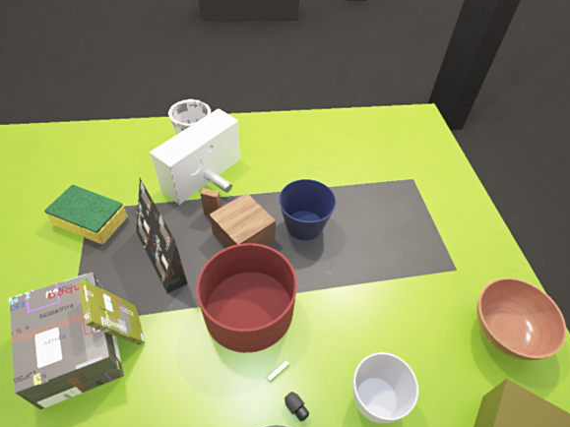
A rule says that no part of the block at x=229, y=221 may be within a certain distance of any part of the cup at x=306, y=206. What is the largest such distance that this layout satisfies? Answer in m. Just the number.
0.016
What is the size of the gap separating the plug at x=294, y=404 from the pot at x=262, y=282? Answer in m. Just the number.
0.069
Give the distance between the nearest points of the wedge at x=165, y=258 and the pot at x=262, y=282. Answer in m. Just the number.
0.037
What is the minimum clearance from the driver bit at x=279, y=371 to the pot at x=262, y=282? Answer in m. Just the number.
0.028
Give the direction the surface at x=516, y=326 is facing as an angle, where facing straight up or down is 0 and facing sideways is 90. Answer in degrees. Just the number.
1
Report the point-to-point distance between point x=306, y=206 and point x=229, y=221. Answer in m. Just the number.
0.144
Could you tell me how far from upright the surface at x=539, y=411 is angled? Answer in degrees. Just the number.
90
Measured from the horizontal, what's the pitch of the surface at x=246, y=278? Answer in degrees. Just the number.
0
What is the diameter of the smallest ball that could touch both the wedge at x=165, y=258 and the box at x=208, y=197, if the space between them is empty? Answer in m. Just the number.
0.076
